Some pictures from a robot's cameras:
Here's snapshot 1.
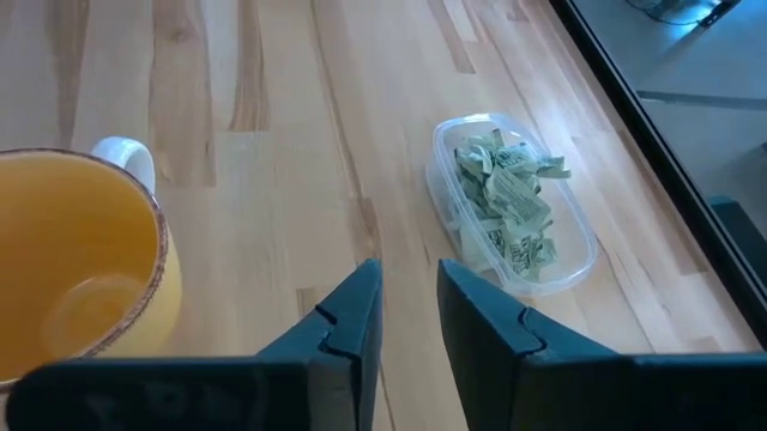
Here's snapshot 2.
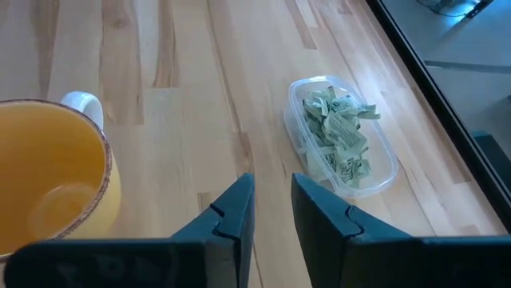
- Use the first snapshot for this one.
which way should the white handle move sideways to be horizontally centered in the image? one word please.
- Right.
